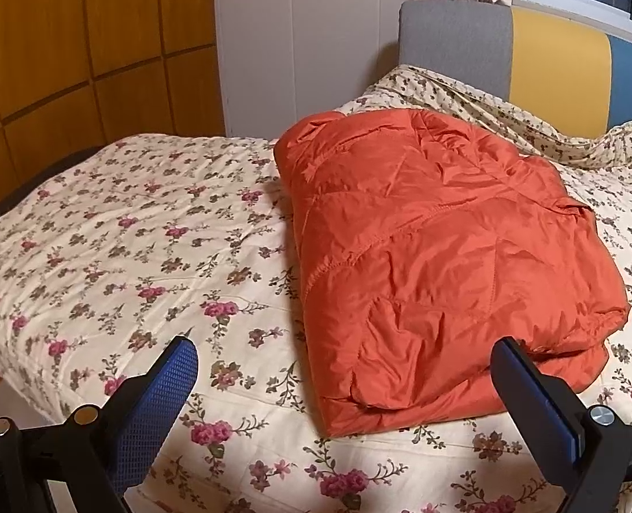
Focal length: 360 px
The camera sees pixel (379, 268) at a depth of 24 centimeters.
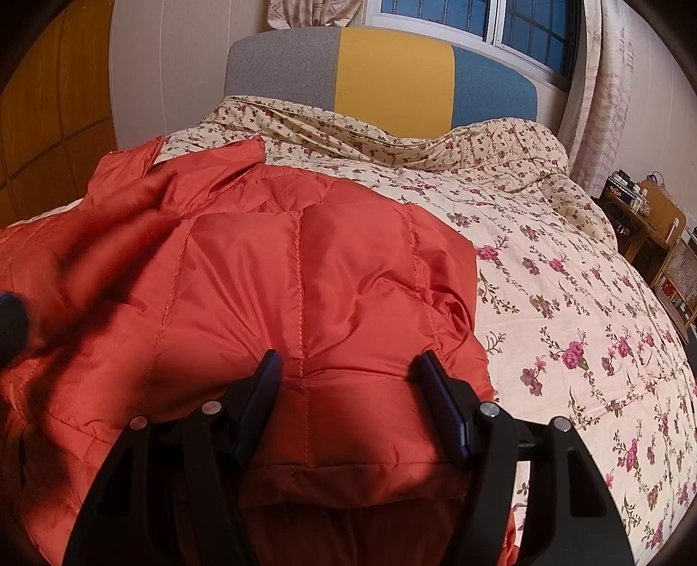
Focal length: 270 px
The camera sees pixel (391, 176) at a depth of 47 centimeters.
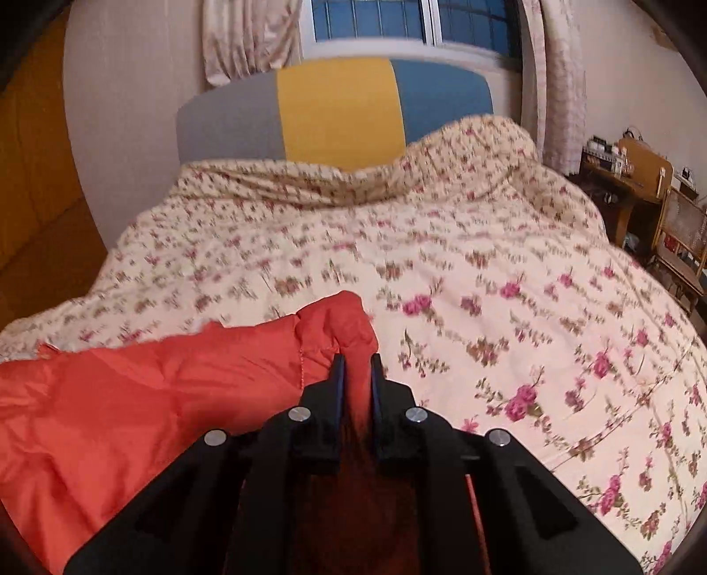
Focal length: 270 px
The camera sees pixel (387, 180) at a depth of 72 centimeters.
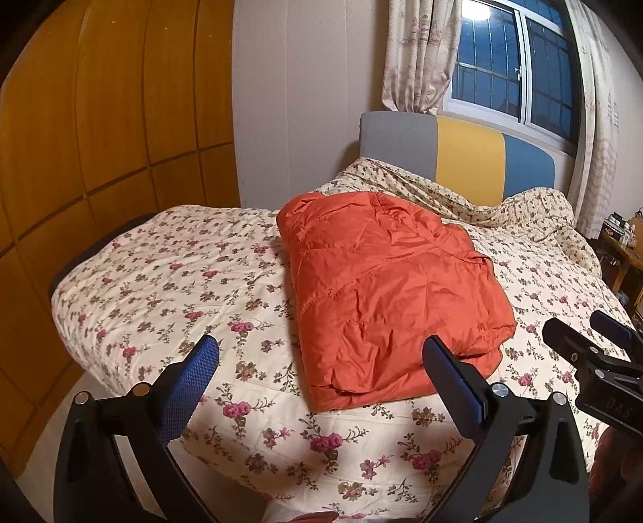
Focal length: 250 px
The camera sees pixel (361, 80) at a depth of 114 centimeters.
